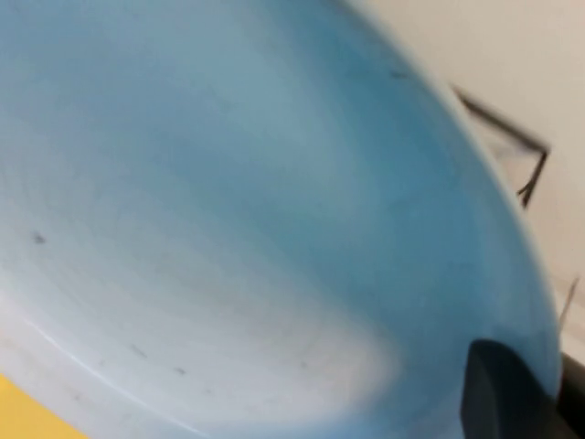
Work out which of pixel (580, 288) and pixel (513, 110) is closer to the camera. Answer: pixel (513, 110)
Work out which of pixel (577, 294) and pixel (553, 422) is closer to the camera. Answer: pixel (553, 422)
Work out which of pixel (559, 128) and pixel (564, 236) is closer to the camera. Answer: pixel (559, 128)
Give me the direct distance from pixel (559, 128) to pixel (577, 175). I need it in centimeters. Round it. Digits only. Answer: 6
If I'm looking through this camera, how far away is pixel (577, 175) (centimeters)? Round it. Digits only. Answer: 49
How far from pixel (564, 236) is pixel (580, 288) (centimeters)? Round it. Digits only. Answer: 8
